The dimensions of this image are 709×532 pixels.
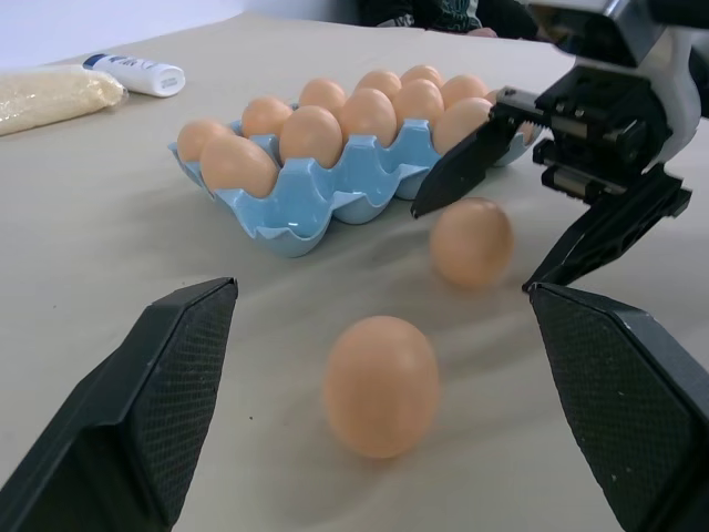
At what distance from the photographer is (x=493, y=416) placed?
14.5cm

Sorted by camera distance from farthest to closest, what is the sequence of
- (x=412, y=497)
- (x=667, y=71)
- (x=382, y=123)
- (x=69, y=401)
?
(x=382, y=123) > (x=667, y=71) > (x=412, y=497) > (x=69, y=401)

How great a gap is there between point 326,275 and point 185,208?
0.12 m

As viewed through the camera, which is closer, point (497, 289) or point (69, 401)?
point (69, 401)

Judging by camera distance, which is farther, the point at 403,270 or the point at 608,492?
the point at 403,270

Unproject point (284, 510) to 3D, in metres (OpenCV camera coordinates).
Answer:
(-0.020, 0.070, 0.124)

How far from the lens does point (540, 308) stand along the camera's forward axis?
0.332 ft

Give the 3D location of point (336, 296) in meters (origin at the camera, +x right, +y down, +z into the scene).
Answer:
(-0.008, 0.013, 0.202)

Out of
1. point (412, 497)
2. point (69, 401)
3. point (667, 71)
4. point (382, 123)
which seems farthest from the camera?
point (382, 123)

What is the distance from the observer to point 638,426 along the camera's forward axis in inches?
2.59

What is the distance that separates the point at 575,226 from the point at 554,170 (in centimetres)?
5.2

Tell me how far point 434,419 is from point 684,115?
0.16 meters

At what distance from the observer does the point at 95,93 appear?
16.41 inches

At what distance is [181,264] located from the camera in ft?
0.74

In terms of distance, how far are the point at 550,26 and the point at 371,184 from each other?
110 mm

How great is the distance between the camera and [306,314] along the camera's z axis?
0.19 meters

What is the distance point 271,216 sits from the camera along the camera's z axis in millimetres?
236

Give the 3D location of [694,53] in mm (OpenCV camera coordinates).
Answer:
(140, -88, 177)

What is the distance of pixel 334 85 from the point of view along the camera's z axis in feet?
0.97

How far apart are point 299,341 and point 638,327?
128 mm

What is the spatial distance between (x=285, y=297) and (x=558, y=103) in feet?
0.50

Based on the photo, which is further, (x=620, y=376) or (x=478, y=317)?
(x=478, y=317)

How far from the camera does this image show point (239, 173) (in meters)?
0.24
